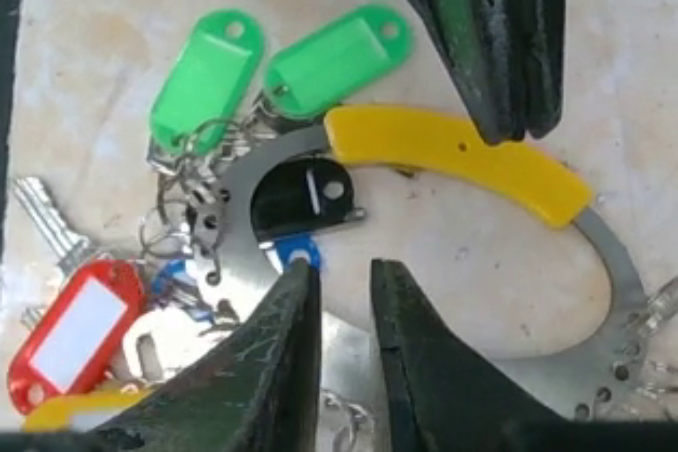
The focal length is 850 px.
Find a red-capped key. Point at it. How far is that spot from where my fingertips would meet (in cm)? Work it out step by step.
Where the fingertips would meet: at (350, 278), depth ≈ 14.9 cm
Red-capped key: at (65, 351), depth ≈ 23.1 cm
Ahead = object depth - fingertip depth = 23.1 - 14.9 = 8.2 cm
Right of the fingertips ≈ -8.0 cm
Down from the fingertips ≈ 3.1 cm
Distance = √(ahead² + right² + down²) = √(8.2² + (-8.0)² + 3.1²) = 11.9 cm
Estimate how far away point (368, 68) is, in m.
0.258
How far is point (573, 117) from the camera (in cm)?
26.1
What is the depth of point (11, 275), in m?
0.239
